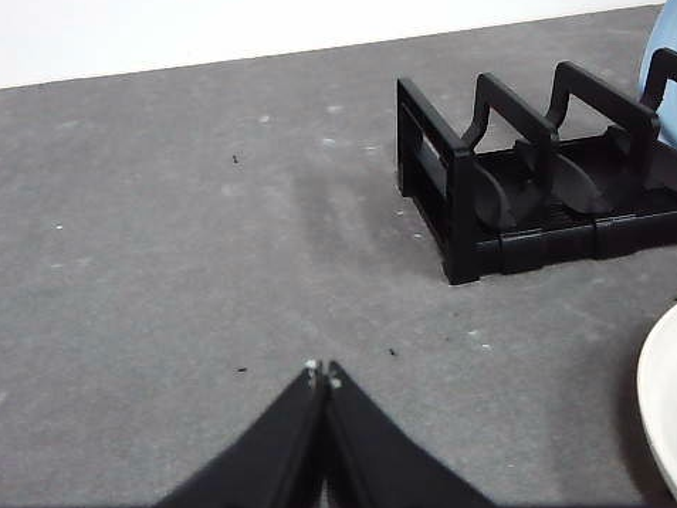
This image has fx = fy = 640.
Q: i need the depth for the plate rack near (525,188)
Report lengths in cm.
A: 38.2 centimeters.
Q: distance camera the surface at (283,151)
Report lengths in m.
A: 0.515 meters.
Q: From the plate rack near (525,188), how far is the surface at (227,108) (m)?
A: 0.322 meters.
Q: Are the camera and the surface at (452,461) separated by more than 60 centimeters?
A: No.
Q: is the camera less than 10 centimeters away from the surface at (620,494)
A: No.
